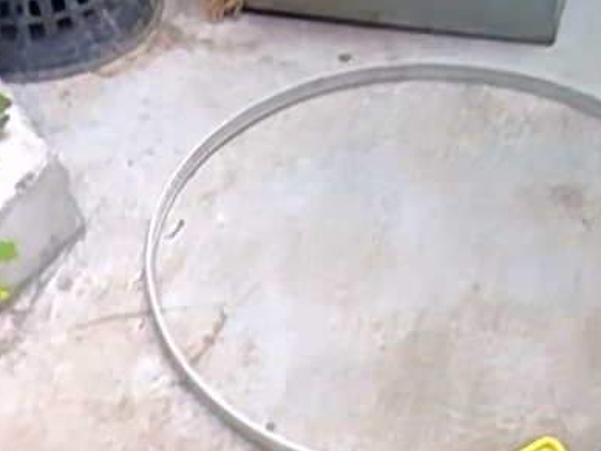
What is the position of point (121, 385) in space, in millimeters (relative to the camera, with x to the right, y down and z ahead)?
(-115, 103, 624)

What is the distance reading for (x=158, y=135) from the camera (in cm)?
82.4

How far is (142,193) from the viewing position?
0.76 meters

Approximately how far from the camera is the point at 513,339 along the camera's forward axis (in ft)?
2.06

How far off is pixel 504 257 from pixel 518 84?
0.21 m

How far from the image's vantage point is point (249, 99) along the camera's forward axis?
838 mm

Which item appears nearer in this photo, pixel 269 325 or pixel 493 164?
pixel 269 325

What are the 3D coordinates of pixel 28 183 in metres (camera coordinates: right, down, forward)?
(-0.186, -0.029, 0.665)

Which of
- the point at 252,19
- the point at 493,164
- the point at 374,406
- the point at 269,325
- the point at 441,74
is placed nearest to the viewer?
the point at 374,406

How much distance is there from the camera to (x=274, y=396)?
1.994 ft

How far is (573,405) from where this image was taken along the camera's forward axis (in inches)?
22.99

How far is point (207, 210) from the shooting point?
74.1cm

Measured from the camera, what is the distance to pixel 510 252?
691 mm

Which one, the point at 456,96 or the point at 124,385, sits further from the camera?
the point at 456,96

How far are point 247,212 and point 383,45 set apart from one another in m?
0.25

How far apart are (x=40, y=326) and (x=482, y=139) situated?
1.211 ft

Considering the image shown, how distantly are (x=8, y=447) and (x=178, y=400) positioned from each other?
0.11m

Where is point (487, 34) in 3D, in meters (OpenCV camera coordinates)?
(0.169, -0.173, 0.885)

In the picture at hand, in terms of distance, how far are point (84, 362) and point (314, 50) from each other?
0.40 m

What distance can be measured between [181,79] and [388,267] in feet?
1.01

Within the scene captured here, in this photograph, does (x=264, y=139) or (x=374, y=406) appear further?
(x=264, y=139)

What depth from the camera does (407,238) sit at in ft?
2.31

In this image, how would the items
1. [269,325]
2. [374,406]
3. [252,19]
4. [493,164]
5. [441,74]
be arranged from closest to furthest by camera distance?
[374,406] → [269,325] → [493,164] → [441,74] → [252,19]
